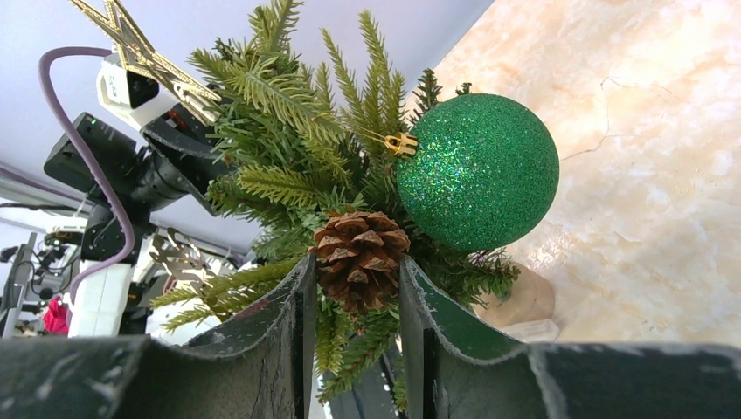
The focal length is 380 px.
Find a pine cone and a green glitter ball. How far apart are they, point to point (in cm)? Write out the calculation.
Pine cone: pixel (361, 240), depth ≈ 14.3 cm
Green glitter ball: pixel (480, 174), depth ≈ 15.7 cm
Difference across the image ≈ 5.6 cm
Depth difference = 15.7 − 14.3 = 1.4 cm
Total distance = √(difference across the image² + depth difference²) = √(5.6² + 1.4²) = 5.8 cm
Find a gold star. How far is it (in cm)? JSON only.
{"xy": [142, 61], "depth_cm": 19.2}
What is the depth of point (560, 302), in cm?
40.7
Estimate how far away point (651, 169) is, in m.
0.390
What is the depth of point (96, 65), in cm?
59.0
